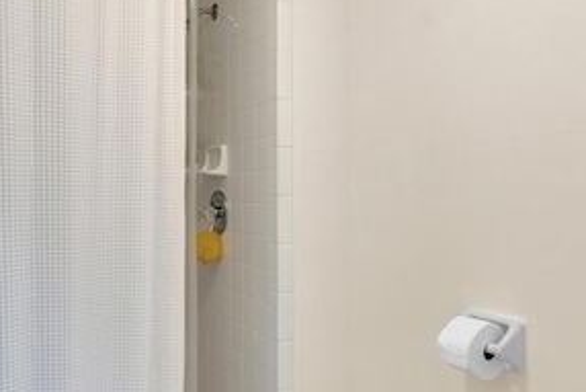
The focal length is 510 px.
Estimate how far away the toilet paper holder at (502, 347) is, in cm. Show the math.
Edge pixels: (513, 316), (513, 371)
Physical size ≈ 13.2 cm
Apparent size = 371 - 316 = 55 px
Depth = focal length × physical size / apparent size = 510 × 13.2 / 55 = 122.4 cm
